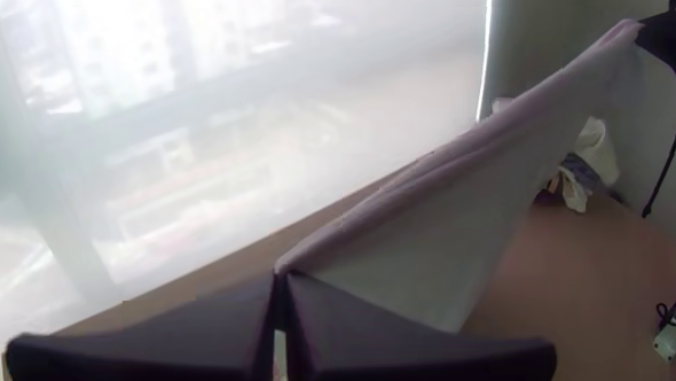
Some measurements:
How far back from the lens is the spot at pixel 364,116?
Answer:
about 102.4 cm
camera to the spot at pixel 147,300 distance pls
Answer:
about 58.3 cm
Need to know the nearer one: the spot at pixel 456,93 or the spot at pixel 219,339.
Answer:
the spot at pixel 219,339
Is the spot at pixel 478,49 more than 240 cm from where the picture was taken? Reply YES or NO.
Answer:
NO
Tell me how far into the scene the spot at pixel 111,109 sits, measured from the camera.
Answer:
about 64.0 cm
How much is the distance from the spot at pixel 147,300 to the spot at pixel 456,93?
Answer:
about 106.1 cm
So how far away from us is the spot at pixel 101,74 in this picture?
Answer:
about 59.6 cm
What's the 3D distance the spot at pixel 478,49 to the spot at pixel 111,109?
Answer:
about 107.8 cm
